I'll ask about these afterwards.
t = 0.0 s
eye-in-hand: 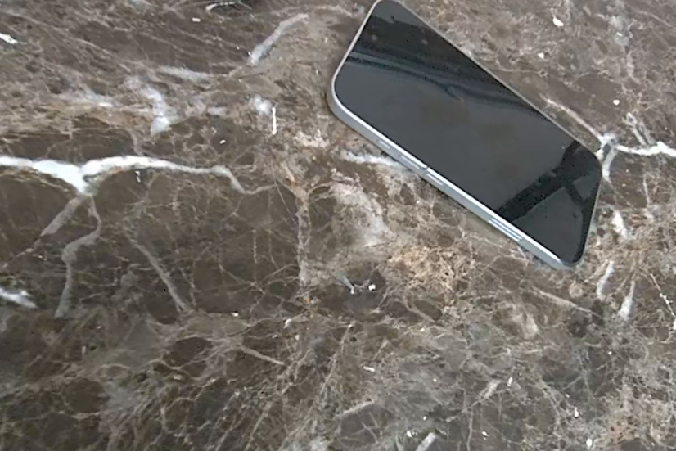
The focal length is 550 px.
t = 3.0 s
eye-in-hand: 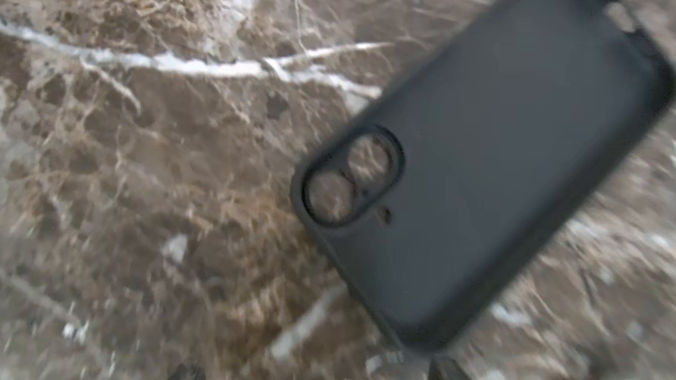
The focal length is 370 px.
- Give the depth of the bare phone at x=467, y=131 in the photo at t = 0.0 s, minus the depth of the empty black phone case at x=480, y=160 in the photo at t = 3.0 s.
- 131 mm.
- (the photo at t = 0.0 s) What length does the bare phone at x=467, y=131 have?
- Approximately 146 mm.
